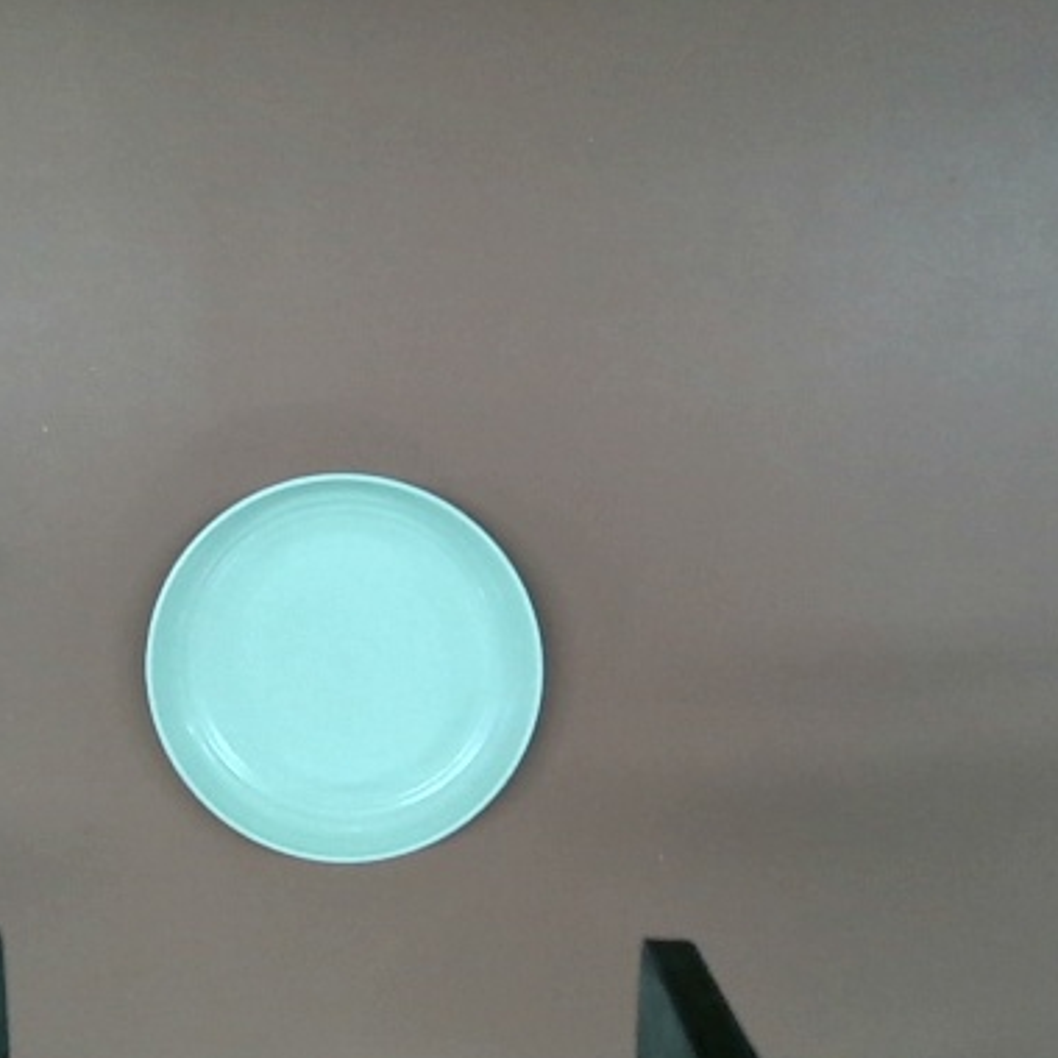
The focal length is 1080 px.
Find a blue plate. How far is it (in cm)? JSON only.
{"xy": [343, 636], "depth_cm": 55.8}
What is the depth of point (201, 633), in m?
0.552
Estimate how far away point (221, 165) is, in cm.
53.4
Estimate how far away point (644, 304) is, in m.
0.540
